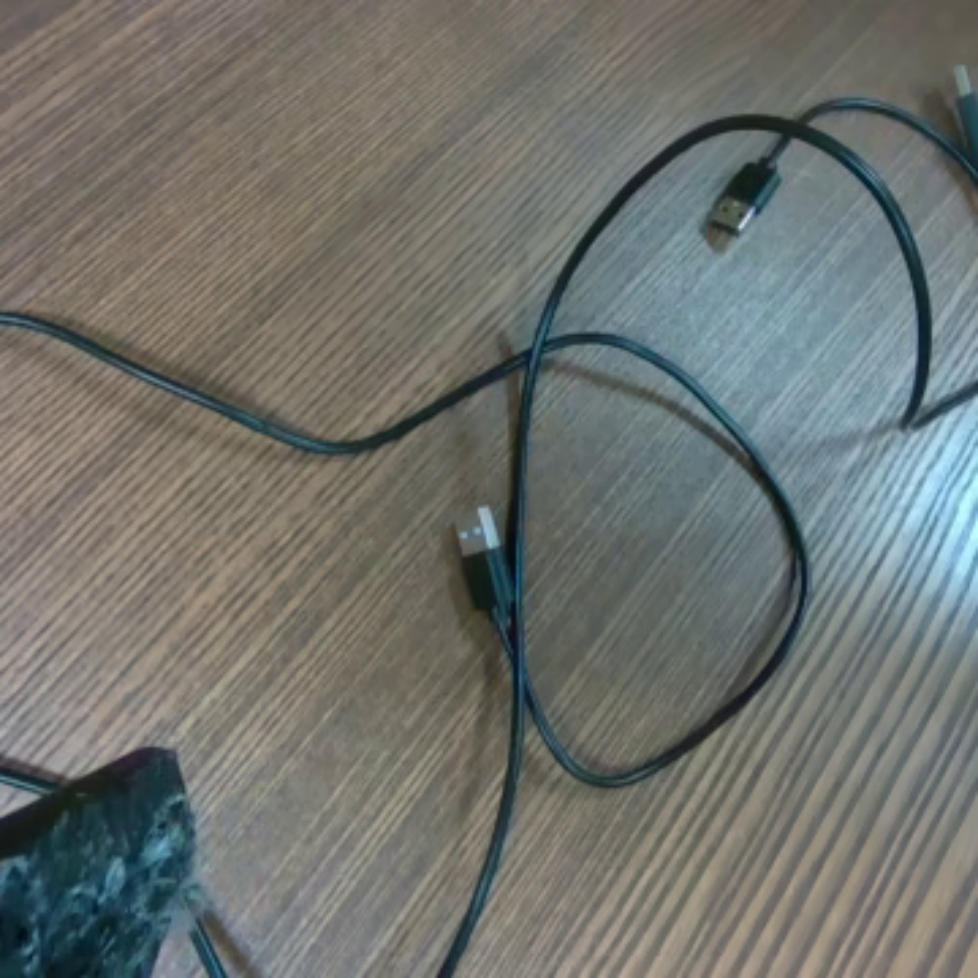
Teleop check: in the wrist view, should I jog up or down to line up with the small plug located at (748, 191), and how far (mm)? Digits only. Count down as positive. -30
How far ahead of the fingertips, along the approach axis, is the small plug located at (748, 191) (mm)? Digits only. 258
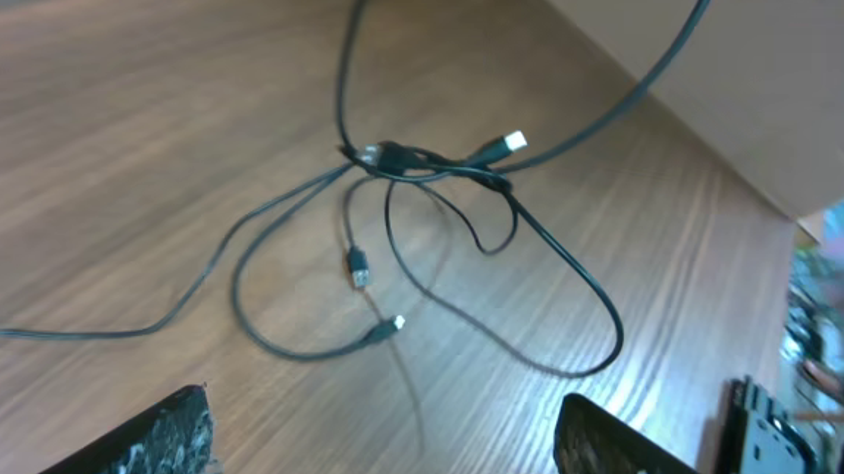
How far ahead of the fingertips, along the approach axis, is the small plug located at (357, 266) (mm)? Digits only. 279
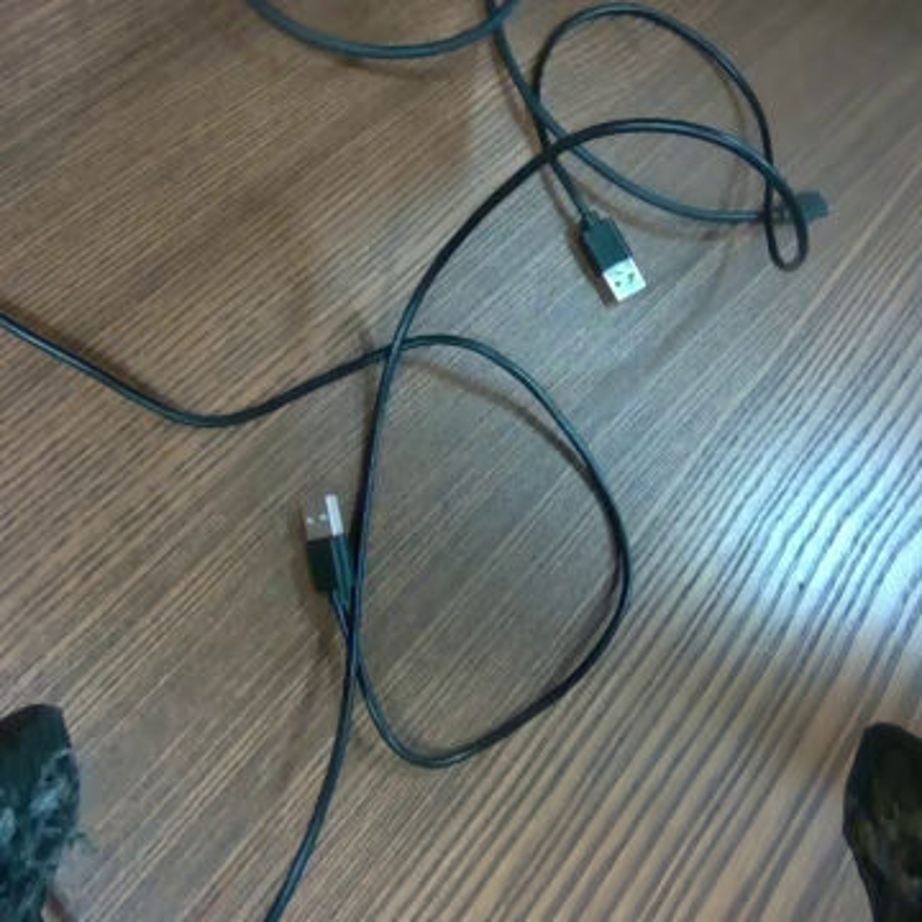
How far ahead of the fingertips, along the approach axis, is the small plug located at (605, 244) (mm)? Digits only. 250
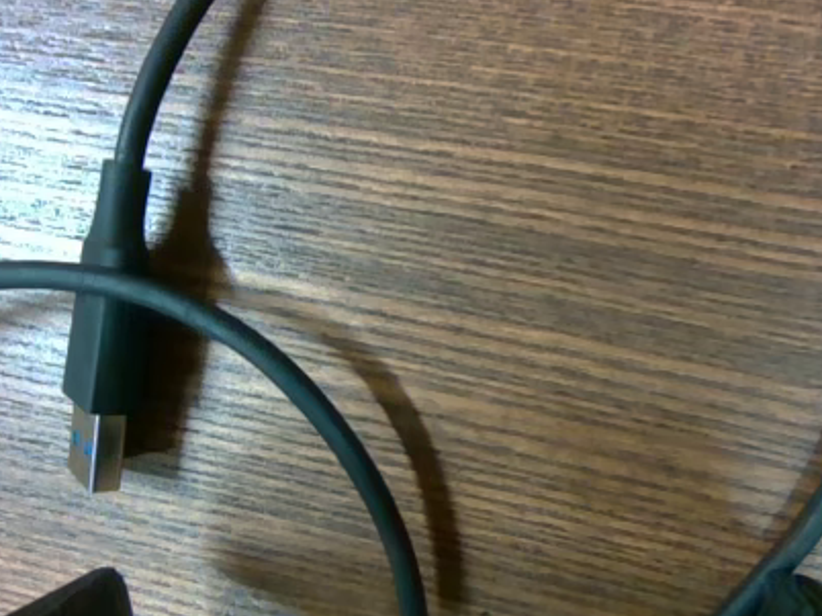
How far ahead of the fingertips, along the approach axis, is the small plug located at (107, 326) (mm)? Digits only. 21
